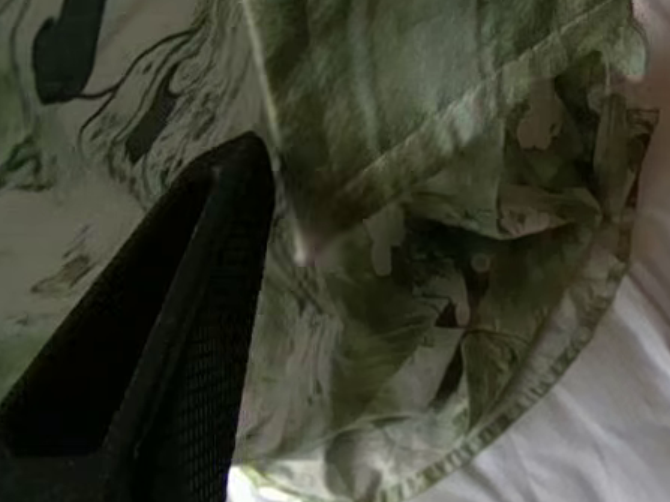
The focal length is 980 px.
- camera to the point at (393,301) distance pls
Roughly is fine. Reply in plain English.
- Roughly 487 mm.
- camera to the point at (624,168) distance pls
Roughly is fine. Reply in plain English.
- Roughly 582 mm.
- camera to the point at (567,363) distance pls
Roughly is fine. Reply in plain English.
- Roughly 553 mm.
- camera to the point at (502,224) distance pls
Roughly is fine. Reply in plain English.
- Roughly 504 mm.
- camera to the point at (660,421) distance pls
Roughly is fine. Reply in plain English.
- Roughly 549 mm.
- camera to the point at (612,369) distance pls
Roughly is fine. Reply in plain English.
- Roughly 557 mm.
